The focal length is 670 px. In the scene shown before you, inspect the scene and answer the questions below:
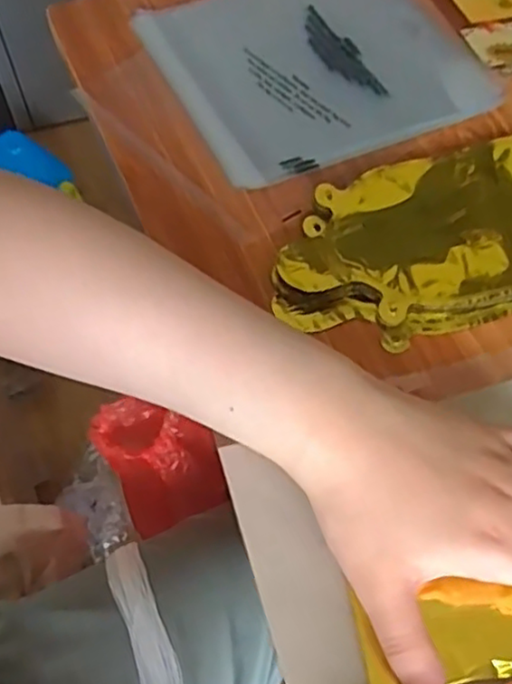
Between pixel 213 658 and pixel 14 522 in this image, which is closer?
pixel 213 658

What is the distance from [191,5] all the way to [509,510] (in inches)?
18.08

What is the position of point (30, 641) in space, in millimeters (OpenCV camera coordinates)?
(-163, 216, 459)

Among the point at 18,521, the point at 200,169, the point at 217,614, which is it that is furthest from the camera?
the point at 18,521

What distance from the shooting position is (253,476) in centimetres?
31.8

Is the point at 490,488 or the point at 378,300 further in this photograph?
the point at 378,300

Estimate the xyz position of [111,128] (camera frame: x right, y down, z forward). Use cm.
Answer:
(-9.8, -14.2, 49.2)

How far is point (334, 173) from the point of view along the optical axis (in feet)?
1.491

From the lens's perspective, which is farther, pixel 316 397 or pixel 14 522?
pixel 14 522

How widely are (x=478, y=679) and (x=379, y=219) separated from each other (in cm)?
26.4

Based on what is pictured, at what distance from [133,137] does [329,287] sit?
187mm

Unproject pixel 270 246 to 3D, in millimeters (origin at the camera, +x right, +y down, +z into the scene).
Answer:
(9, -54, 411)

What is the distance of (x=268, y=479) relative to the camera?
12.51 inches

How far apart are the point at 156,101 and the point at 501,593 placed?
0.383m

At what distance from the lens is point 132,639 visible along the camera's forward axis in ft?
1.529

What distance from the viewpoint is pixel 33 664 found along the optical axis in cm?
44.1

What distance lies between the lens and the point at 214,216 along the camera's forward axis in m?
0.420

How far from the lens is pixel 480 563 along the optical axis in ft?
0.860

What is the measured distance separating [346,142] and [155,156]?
12.4 cm

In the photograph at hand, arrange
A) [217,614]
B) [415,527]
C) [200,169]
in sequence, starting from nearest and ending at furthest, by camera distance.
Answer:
1. [415,527]
2. [200,169]
3. [217,614]

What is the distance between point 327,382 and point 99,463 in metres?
0.819

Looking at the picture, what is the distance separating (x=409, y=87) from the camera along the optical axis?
1.633ft

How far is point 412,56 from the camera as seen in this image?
1.696 feet
